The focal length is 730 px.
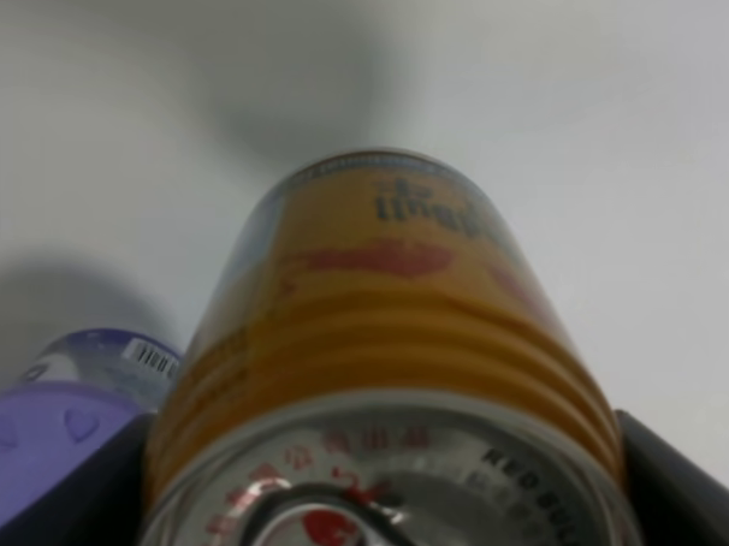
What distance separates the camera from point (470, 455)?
0.080 meters

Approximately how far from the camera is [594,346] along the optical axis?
0.873 feet

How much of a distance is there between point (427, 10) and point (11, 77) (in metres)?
0.128

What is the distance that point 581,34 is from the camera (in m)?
0.226

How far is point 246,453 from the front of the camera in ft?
0.257

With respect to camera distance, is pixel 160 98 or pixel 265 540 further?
pixel 160 98

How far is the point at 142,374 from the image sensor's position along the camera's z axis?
9.05 inches

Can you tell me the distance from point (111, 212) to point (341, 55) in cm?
9.1

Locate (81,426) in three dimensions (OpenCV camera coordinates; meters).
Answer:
(-0.081, 0.044, 0.213)

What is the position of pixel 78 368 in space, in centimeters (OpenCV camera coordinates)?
(-8.5, 2.9, 22.1)

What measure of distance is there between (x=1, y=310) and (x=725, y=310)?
0.254 meters

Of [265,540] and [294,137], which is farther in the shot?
[294,137]

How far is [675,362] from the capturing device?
0.269 metres

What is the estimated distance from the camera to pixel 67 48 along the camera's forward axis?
22.5 centimetres

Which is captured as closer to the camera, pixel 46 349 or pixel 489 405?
pixel 489 405

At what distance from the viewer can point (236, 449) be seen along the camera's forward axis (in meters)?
0.078

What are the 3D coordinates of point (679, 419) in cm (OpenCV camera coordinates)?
(11.9, 5.5, 27.8)

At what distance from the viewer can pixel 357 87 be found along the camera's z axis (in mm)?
230

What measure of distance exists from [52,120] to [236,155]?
0.057m

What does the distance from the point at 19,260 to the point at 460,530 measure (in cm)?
21.1

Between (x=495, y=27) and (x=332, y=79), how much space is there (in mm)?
52
